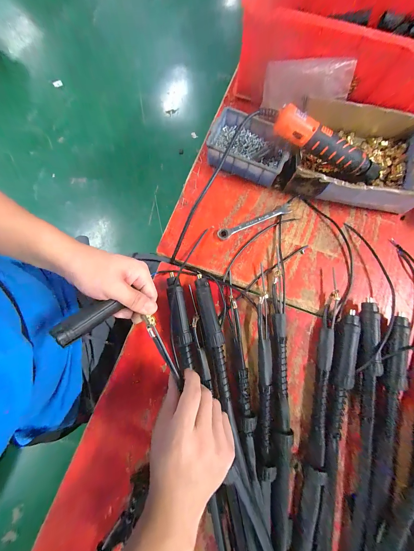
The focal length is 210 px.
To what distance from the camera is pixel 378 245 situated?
15.78 inches

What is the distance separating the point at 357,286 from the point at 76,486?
22.59 inches

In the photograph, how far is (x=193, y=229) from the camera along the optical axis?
392 mm

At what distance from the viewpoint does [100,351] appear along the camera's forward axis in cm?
38.8

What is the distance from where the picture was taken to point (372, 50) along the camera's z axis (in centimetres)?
33.5

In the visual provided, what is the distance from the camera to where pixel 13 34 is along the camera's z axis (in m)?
1.537

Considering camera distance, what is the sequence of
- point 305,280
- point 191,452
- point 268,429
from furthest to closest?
point 305,280, point 268,429, point 191,452

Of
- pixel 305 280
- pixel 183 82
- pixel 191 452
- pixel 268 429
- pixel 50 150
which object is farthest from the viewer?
pixel 183 82

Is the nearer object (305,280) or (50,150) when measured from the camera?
(305,280)

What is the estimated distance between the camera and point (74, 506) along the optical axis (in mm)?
318

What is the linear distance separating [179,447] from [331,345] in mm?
273

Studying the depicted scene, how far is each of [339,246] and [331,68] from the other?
304 mm

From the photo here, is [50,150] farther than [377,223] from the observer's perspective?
Yes

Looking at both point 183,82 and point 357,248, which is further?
point 183,82

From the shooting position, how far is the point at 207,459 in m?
0.220

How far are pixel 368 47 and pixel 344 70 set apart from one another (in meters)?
0.037

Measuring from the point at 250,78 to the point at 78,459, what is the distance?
0.749 metres

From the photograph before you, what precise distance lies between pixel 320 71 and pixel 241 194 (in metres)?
0.236

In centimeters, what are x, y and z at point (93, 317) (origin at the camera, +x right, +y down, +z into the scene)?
(-13.5, 5.0, 24.6)

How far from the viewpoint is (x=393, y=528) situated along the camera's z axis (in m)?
0.280

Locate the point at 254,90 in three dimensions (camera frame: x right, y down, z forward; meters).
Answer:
(0.097, -0.381, 0.423)

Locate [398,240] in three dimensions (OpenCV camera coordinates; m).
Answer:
(0.373, -0.068, 0.402)

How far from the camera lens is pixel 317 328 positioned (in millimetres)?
359
